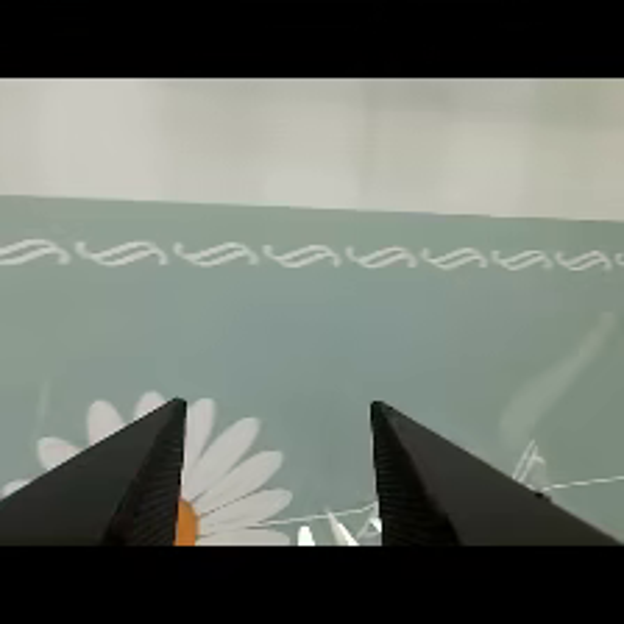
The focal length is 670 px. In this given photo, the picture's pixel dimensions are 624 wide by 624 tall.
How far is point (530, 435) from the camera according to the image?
0.327 metres

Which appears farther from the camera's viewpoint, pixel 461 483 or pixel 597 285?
pixel 597 285

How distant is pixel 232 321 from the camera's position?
0.865ft

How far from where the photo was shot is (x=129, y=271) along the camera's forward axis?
246 mm

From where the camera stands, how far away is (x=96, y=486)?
8.0 cm

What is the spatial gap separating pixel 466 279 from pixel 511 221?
0.033 metres

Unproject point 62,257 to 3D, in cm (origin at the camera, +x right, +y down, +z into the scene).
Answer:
(-8.1, -2.3, 23.7)

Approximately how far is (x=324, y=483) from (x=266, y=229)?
0.114 metres

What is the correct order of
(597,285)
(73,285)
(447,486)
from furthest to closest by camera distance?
(597,285), (73,285), (447,486)

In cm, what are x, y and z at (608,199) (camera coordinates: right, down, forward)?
(14.8, -5.8, 31.1)

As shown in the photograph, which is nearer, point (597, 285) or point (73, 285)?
point (73, 285)

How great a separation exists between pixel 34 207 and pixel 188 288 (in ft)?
0.200

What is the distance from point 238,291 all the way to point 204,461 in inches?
2.79

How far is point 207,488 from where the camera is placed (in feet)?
0.903

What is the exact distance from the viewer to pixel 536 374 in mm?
320

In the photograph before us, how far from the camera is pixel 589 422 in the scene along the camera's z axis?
0.338m

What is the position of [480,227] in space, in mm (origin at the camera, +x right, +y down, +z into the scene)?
(83, -42, 292)

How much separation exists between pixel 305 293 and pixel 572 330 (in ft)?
0.459

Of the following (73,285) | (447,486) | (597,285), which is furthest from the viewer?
(597,285)

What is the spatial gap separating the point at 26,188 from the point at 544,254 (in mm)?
221

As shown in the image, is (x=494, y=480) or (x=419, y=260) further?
(x=419, y=260)

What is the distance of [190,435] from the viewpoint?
268 mm

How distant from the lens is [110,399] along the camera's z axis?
25.4 cm
